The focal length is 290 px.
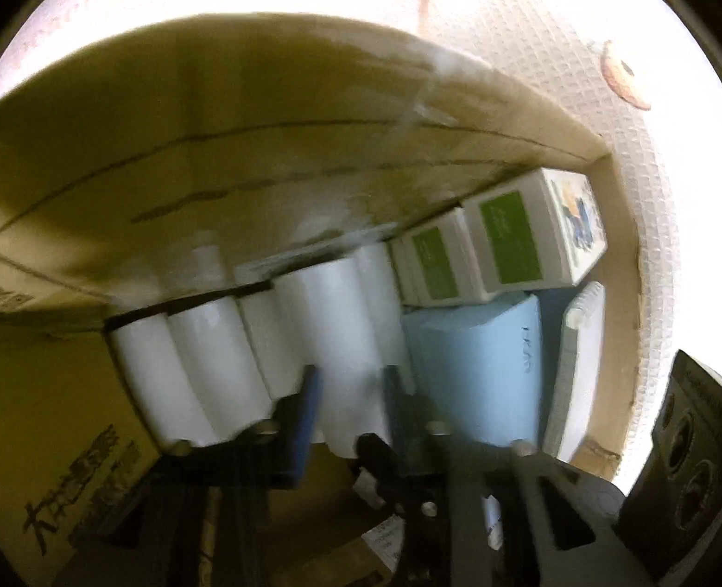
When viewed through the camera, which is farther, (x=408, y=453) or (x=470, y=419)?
(x=470, y=419)

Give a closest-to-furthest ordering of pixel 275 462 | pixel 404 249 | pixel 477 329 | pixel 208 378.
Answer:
pixel 275 462 → pixel 477 329 → pixel 208 378 → pixel 404 249

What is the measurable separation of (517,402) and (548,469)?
63mm

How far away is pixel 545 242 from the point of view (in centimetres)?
9.7

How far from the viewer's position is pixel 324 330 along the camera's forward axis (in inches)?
5.23

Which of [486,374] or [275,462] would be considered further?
[486,374]

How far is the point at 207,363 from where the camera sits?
0.130 meters

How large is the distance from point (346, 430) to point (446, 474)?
83mm

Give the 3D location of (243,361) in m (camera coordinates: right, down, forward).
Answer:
(-0.063, 0.036, 0.141)

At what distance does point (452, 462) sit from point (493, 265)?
8.9 centimetres

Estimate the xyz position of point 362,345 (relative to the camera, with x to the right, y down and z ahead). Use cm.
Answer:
(0.1, 2.5, 13.8)

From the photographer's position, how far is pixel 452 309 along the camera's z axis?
0.143 meters

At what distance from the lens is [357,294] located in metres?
0.138

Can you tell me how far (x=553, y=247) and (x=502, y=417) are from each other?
0.081 metres

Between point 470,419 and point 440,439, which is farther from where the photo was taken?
point 470,419

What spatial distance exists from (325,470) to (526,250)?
0.209m

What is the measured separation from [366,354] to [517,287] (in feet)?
0.261

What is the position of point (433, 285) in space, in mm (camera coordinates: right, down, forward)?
(40, -5, 153)

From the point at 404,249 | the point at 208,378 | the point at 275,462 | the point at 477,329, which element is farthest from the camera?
the point at 404,249

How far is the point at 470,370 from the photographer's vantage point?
0.379 feet

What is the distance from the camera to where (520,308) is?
0.114 m

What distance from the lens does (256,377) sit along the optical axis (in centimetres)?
14.6

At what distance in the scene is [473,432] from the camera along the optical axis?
4.71 inches
